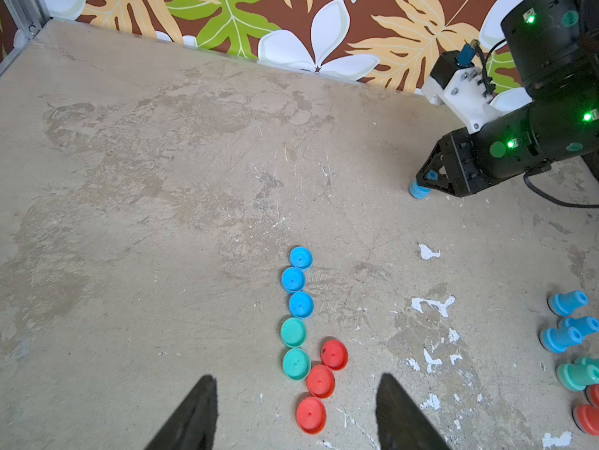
(1) Ranking point (593, 214) and point (179, 194) by distance from the camera, which comes out farther?
Solution: Point (593, 214)
(2) From the camera, how far is the loose caps at (293, 331), in cm? Round it. Spell it out.
Solution: Twenty-nine centimetres
(3) Does point (405, 207) sit beyond the 20 centimetres mark from the camera? (Y/N)
Solution: Y
